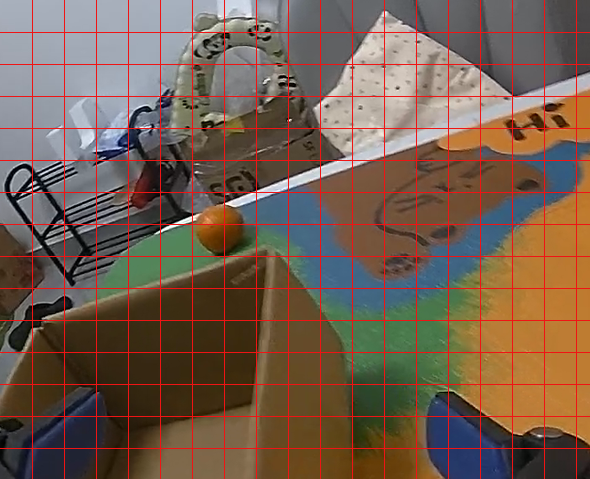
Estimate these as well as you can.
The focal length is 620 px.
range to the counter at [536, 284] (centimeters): 36
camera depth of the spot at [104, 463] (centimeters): 36
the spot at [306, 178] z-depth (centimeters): 60
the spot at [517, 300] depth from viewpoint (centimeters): 35
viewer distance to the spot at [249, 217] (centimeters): 59
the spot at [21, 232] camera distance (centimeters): 254
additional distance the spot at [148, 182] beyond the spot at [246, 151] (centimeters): 30
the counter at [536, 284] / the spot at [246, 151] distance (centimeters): 153
